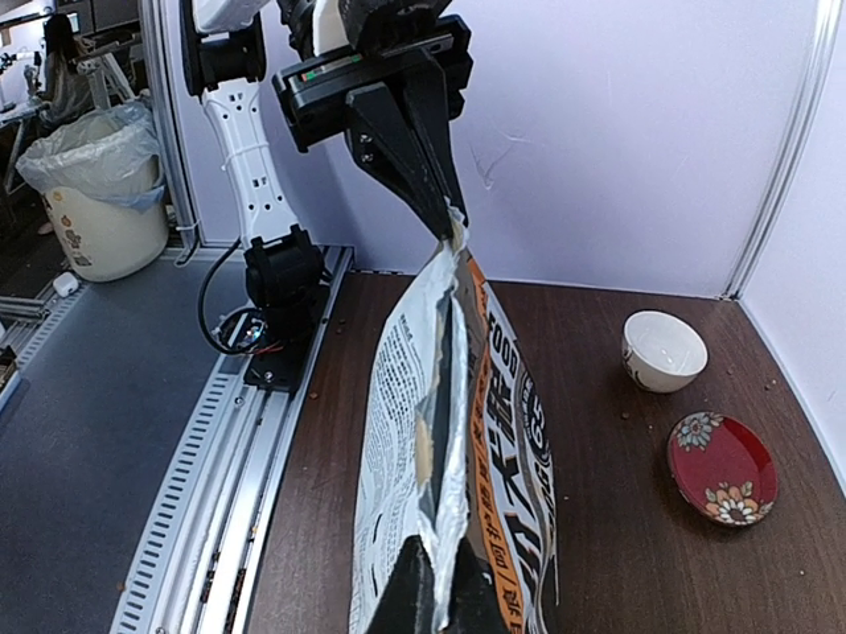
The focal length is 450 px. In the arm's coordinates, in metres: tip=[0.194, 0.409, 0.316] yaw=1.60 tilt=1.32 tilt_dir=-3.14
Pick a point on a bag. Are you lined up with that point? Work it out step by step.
Bag: at (454, 548)
Where the gripper would land, going straight down: (437, 554)
Error right in the image ≈ 0.002 m
Error up in the image ≈ -0.006 m
Image right, in the arm's axes = (cos(yaw), sin(yaw)) = (cos(1.60), sin(1.60)) = (-0.029, 1.000)
Image up, in the arm's axes = (-sin(yaw), cos(yaw)) = (-1.000, -0.029)
Move = error right × image right + error up × image up = 0.002 × (-0.029, 1.000) + (-0.006) × (-1.000, -0.029) = (0.006, 0.002) m
Target = tip + move = (0.194, 0.409) + (0.006, 0.002) = (0.200, 0.411) m
Length of the move = √(0.006² + 0.002²) = 0.006 m
Lined up (within 0.02 m)? 0.006 < 0.02, so yes
